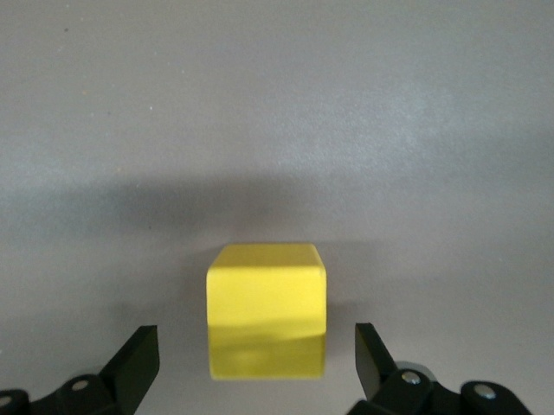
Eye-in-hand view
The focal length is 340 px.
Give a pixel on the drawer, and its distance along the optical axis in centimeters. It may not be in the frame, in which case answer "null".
null

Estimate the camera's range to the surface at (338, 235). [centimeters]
19

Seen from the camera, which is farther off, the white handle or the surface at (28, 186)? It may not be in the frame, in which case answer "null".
null

